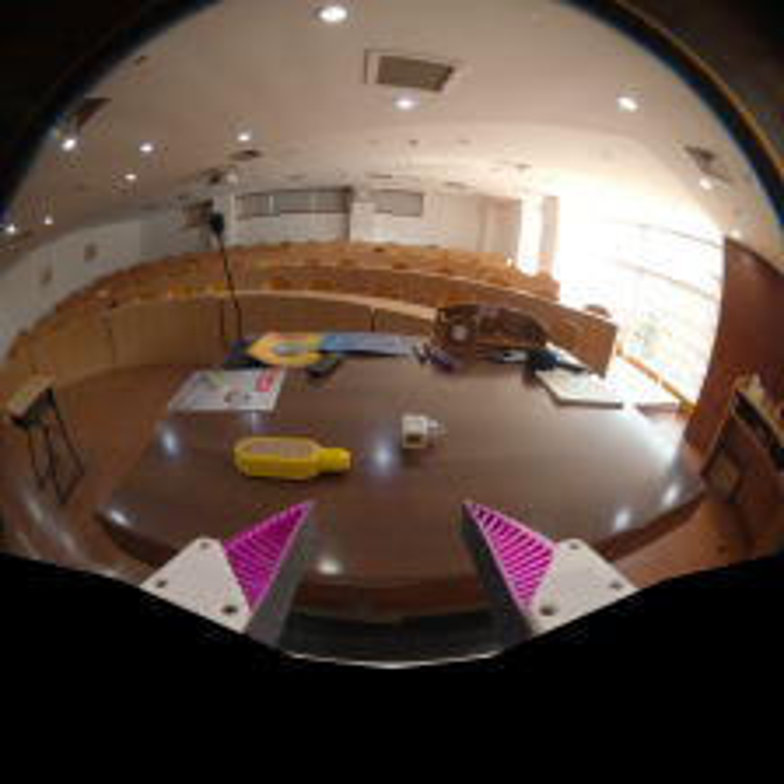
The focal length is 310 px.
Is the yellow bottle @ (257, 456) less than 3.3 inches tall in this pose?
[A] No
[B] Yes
[B]
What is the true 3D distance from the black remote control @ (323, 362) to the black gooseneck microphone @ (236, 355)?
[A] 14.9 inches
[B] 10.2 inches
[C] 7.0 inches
[B]
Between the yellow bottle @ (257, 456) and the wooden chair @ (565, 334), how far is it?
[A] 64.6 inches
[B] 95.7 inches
[B]
